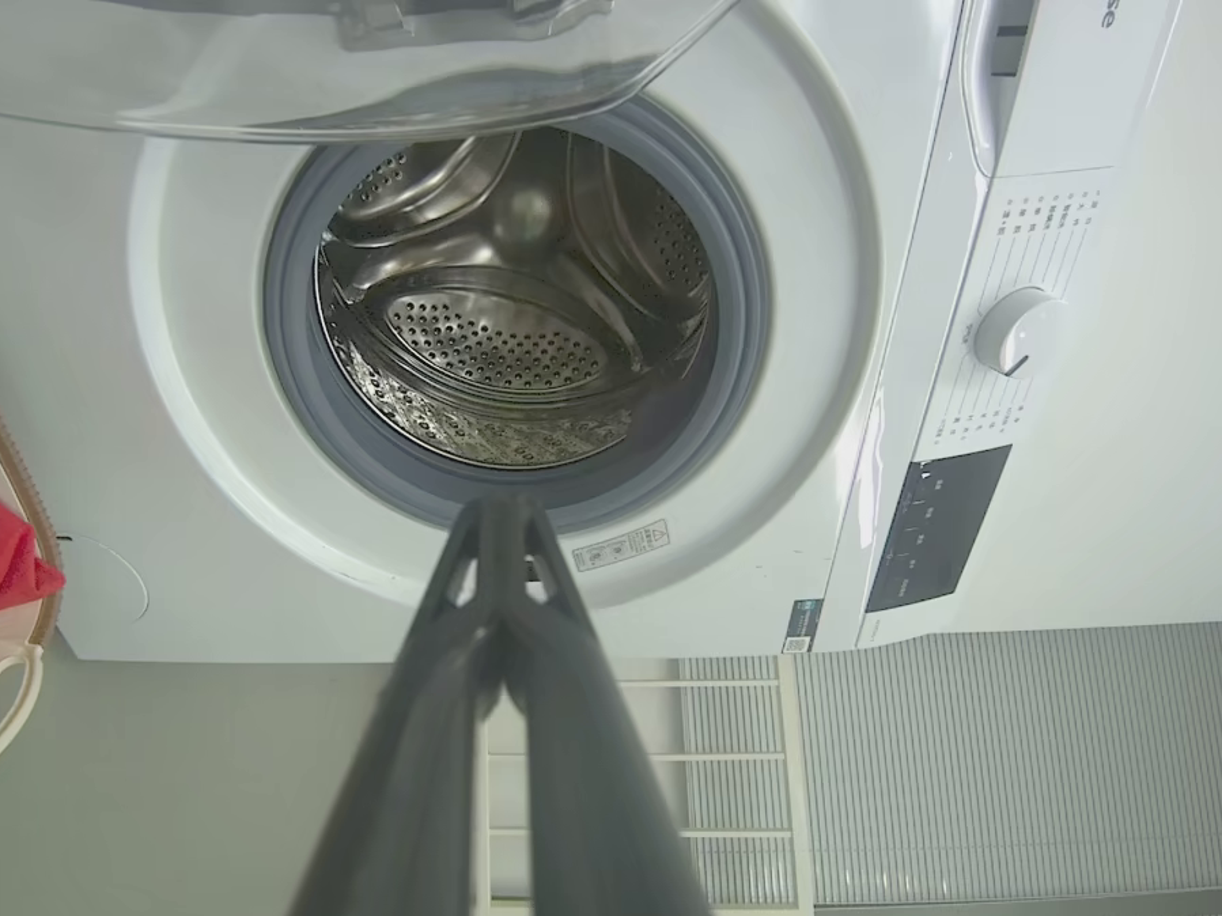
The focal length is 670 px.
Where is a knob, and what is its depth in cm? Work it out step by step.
Position in the image: (1020, 328)
Opposite edges: (999, 372), (1040, 290)
Span in pixels = √((1040 - 999)² + (372 - 290)²) = 92 px
Physical span ≈ 5.7 cm
Distance from the camera = focal length × physical span / span in pixels = 670 × 5.7 / 92 = 41.5 cm
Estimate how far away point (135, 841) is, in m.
0.762
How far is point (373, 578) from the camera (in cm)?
57.8
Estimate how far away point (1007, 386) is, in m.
0.464
